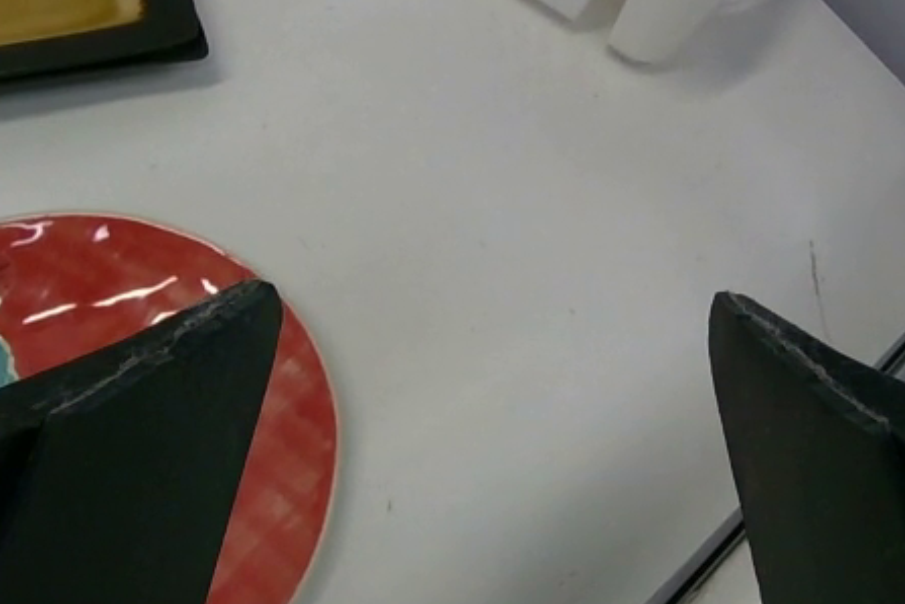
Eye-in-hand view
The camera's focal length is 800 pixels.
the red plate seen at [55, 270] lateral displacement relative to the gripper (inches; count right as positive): -7.8
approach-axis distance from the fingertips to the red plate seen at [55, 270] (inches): 4.7
